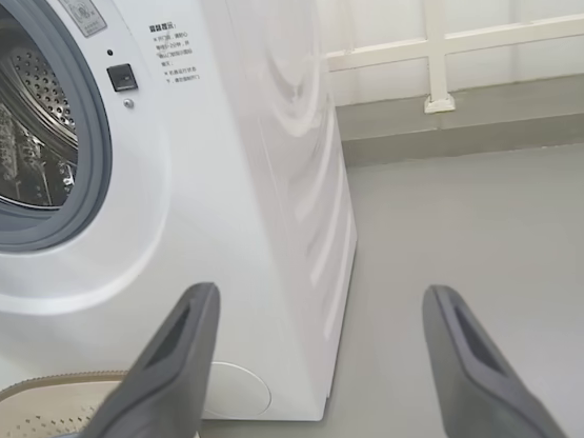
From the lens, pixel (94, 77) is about 47 cm away.
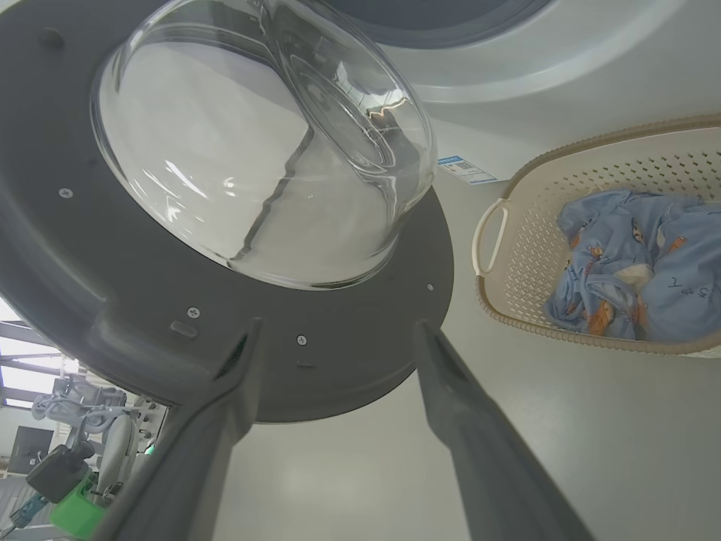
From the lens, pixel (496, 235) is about 54 cm away.
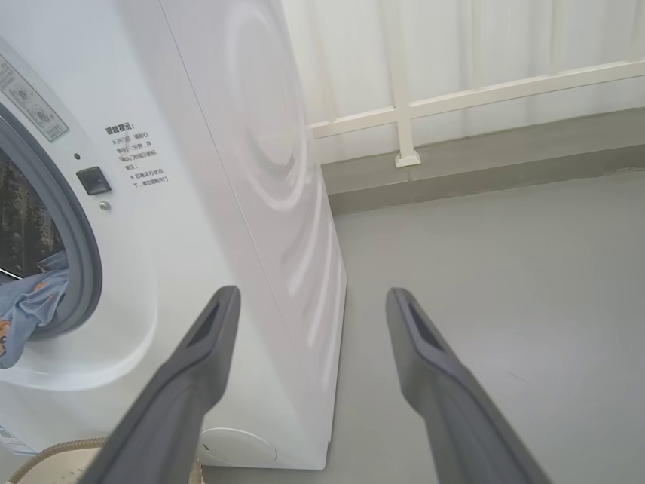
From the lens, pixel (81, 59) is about 23 cm away.
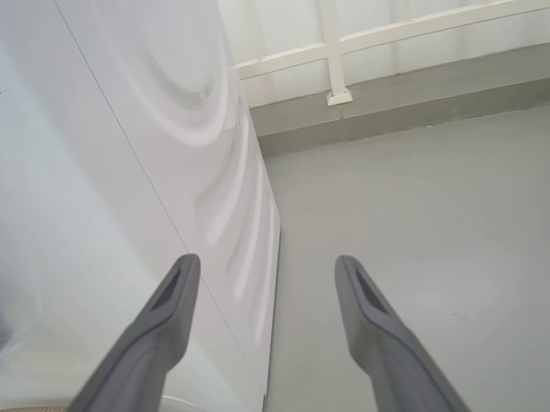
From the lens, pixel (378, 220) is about 72 cm away.
